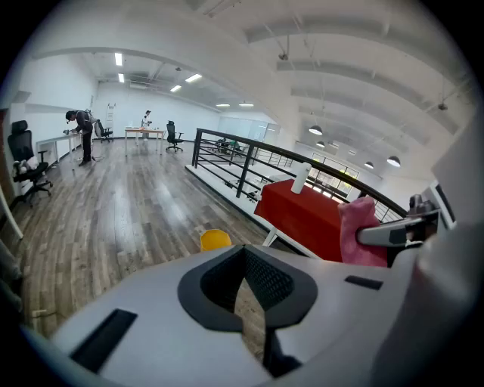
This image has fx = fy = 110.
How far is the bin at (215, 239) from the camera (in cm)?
84.7
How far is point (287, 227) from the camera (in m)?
0.609
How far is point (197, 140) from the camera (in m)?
2.295
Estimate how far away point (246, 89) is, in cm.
245.8
